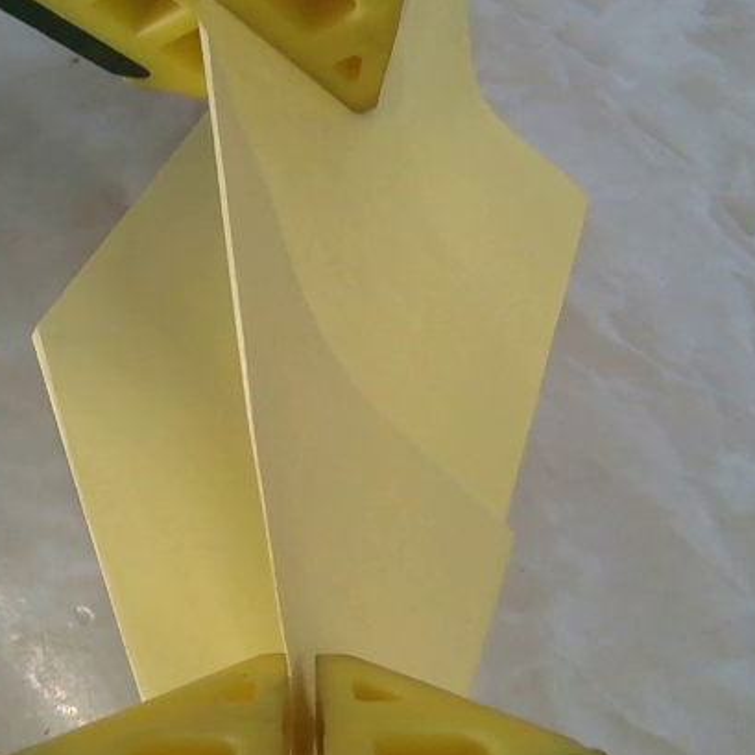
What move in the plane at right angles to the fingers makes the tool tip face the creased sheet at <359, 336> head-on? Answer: 0.9 cm right; 3.1 cm up
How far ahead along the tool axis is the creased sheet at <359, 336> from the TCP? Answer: about 5.0 cm
